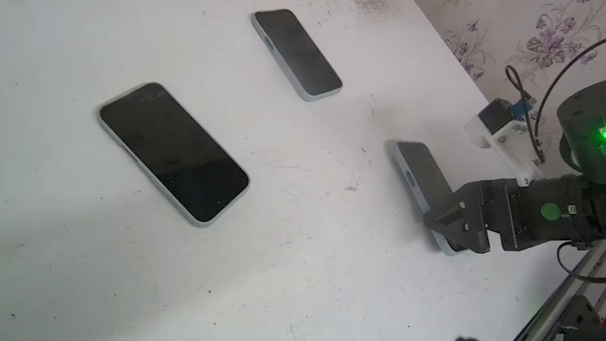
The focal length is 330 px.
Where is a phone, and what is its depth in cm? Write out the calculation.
Location: (195, 172)
Opposite edges: (121, 96), (228, 207)
Size in pixels = √((228 - 121)² + (207 - 96)²) = 154 px
True size ≈ 14.9 cm
Depth = focal length · true size / size in pixels = 330 · 14.9 / 154 = 31.9 cm
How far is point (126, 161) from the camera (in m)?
0.315
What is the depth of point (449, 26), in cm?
74.6
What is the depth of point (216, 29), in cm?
43.9
